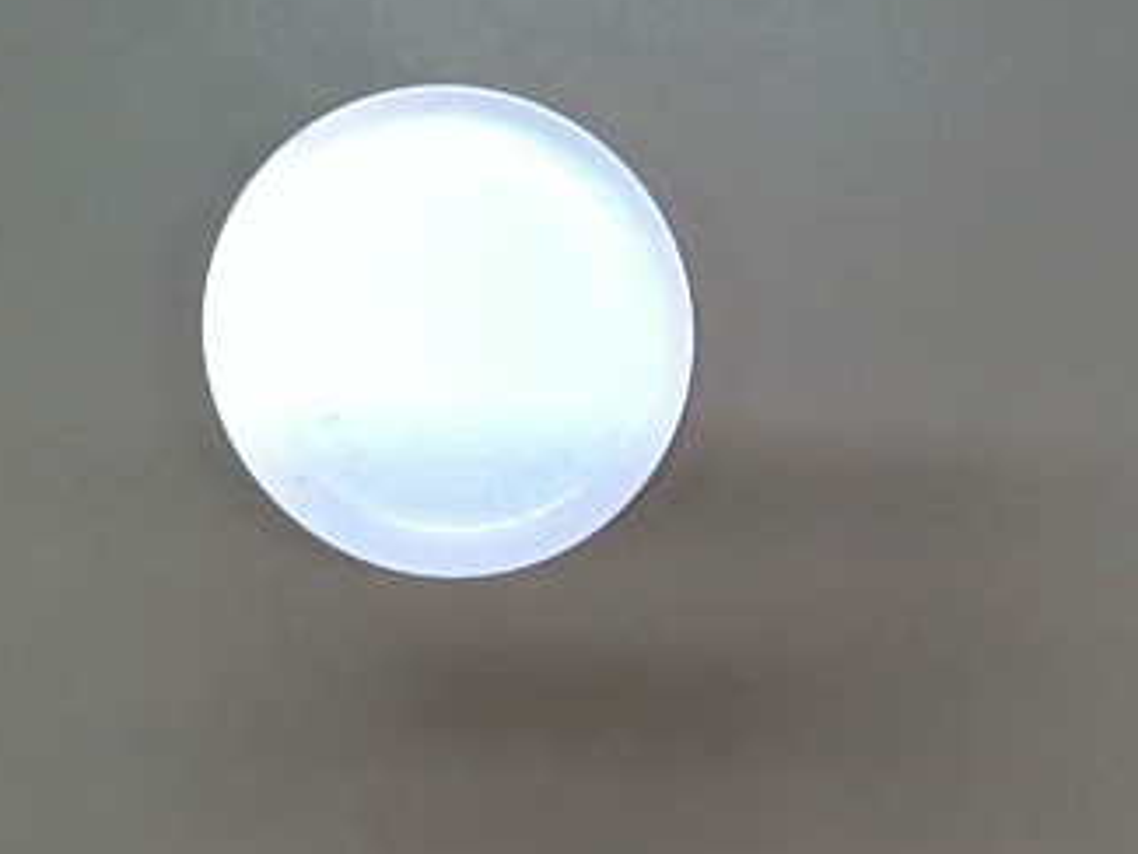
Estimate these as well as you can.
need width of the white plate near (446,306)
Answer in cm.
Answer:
18.5 centimetres.
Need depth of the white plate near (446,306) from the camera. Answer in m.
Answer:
0.520 metres.
